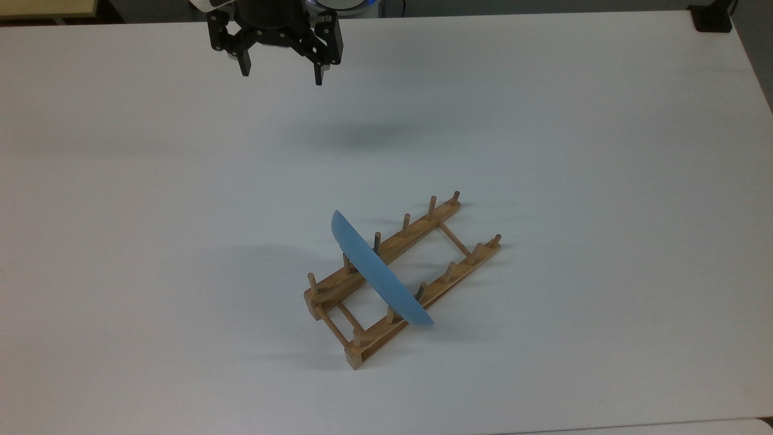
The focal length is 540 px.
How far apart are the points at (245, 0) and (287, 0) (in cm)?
4.1
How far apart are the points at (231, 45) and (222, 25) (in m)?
0.038
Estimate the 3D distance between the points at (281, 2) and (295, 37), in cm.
7.0
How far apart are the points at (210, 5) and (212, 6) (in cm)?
0.3
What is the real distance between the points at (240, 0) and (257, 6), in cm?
1.8
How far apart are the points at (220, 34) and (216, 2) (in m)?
0.126
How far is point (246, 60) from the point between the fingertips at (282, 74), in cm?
4.7
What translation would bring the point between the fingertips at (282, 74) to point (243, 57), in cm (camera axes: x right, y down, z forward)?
-4.2, -1.2, -2.9
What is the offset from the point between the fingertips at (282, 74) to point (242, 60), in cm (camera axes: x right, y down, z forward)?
-4.3, -0.8, -3.1
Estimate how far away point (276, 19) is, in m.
0.555
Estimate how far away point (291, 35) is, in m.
0.603
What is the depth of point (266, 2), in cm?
53.3
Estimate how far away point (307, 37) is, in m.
0.631
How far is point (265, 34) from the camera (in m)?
0.608
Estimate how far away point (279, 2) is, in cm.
53.6
